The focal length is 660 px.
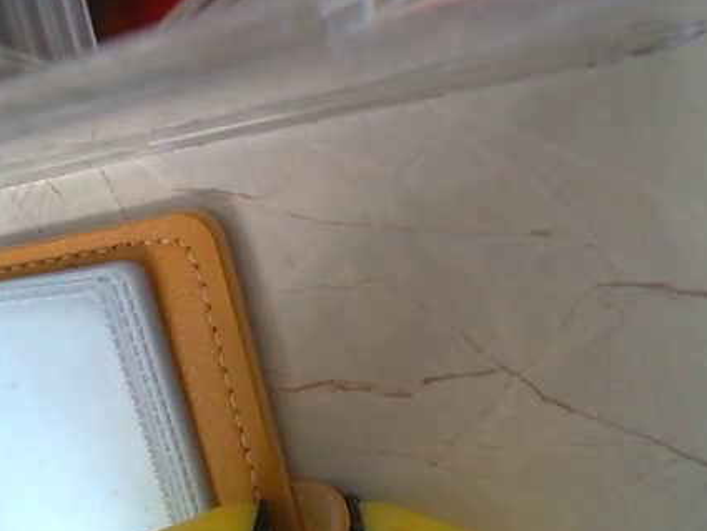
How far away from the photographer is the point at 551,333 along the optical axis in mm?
79

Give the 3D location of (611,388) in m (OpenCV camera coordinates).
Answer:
(0.030, 0.015, 0.079)

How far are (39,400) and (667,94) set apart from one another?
9.2cm

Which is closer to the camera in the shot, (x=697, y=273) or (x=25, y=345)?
(x=697, y=273)

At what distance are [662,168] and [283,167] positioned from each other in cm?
4.2

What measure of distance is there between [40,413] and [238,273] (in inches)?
1.60

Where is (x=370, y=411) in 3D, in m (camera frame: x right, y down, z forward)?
(0.002, 0.020, 0.087)

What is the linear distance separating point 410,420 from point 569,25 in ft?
0.164

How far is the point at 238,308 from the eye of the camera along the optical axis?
8.6cm

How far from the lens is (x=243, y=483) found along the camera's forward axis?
0.091 m

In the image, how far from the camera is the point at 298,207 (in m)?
0.082

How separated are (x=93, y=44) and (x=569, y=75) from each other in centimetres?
5.7

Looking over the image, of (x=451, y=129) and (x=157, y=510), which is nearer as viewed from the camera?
(x=451, y=129)

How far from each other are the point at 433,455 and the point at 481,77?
48 millimetres

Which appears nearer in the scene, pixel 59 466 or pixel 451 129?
pixel 451 129

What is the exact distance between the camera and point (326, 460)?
0.091 m

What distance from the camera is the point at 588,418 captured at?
81 millimetres

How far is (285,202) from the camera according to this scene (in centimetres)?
8.2

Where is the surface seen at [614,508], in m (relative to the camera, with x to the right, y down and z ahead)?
(0.032, 0.030, 0.083)

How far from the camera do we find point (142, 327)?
0.087 metres

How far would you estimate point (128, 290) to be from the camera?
86mm
